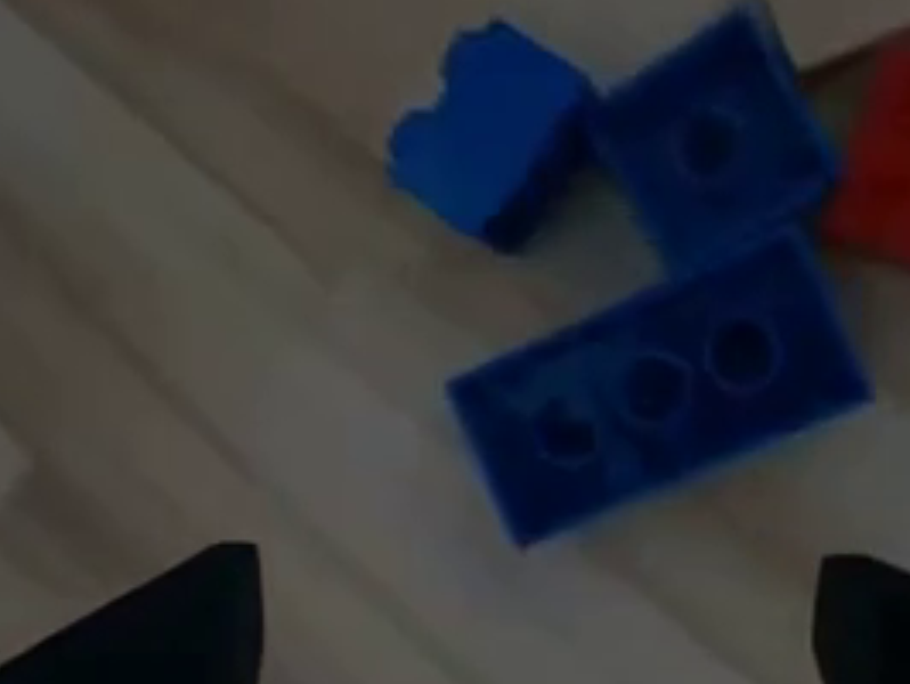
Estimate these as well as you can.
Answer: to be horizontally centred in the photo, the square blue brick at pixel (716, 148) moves left.
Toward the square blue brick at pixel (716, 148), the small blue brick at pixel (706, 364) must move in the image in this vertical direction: up.
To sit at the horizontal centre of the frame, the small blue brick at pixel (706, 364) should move left.
